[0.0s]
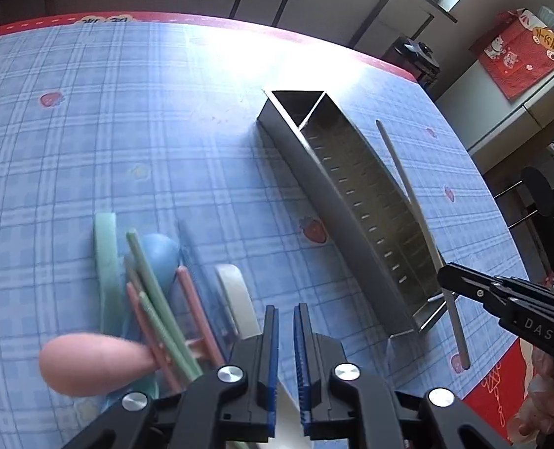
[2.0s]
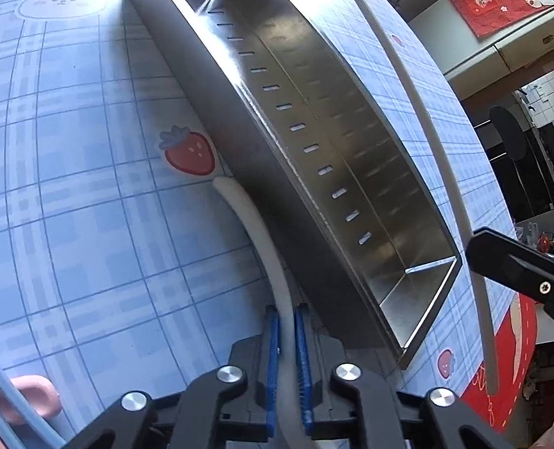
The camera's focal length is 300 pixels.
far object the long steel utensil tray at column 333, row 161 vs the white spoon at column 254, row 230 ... long steel utensil tray
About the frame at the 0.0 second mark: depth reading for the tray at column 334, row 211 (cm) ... 27.5
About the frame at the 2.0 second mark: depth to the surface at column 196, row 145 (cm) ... 13.4
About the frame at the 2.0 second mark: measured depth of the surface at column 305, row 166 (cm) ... 16.5
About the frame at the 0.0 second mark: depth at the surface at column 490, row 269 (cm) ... 40.3
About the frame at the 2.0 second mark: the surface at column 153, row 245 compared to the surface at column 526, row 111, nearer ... surface at column 153, row 245
